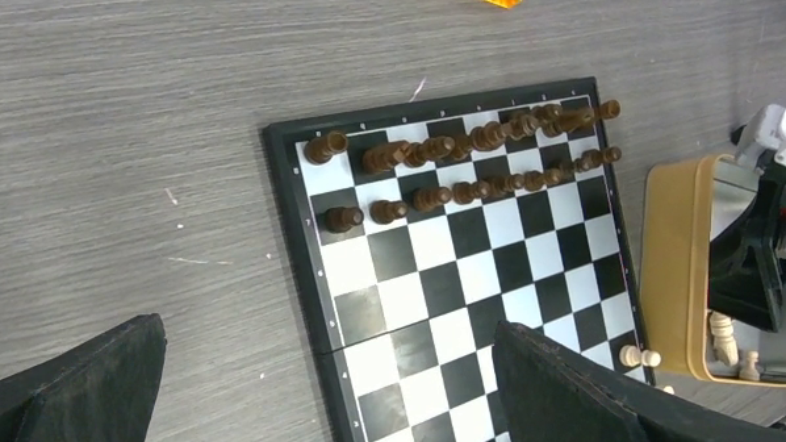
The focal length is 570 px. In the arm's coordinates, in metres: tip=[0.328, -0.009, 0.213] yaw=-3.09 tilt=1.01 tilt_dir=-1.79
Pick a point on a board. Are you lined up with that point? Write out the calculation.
Board: at (412, 284)
Where the gripper would land if it went straight down: (195, 317)
Gap right in the picture ≈ 0.137 m
Gap up in the picture ≈ 0.022 m
Picture right, in the arm's axes = (cos(yaw), sin(yaw)) = (cos(-3.09), sin(-3.09)) = (-0.999, -0.052)
Picture up, in the arm's axes = (-sin(yaw), cos(yaw)) = (0.052, -0.999)
Move = gap right × picture right + gap up × picture up = 0.137 × (-0.999, -0.052) + 0.022 × (0.052, -0.999) = (-0.136, -0.029) m
Goal = tip + move = (0.328, -0.009) + (-0.136, -0.029) = (0.192, -0.038) m
Length of the move = √((-0.136)² + (-0.029)²) = 0.139 m
Lined up (within 0.02 m)? 0.139 ≥ 0.02, so no
